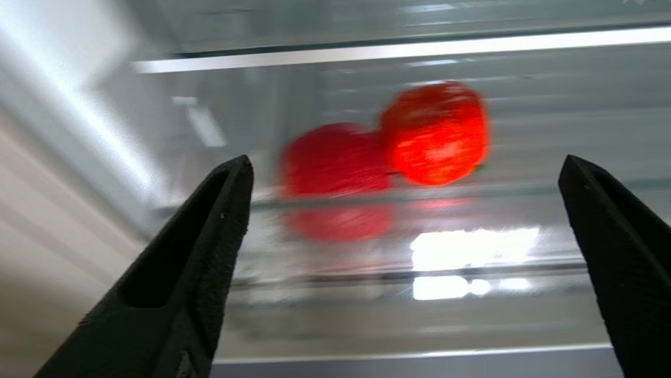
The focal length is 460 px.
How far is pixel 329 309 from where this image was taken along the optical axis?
36.2 centimetres

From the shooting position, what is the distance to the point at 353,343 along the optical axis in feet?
1.141

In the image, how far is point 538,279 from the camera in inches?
13.45

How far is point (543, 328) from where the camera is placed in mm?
330

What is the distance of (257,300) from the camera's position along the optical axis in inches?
14.75

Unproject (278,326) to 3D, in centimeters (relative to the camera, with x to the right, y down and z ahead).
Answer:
(-4.4, 10.7, 36.3)

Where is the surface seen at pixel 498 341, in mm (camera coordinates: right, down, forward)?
(120, 112, 331)

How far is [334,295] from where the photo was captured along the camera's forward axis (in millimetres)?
367

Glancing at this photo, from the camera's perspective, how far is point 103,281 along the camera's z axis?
40.1 cm

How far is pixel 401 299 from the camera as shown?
35.7 centimetres

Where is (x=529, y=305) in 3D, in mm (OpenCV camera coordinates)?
(147, 88, 339)

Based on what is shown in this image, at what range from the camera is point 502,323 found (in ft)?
1.104
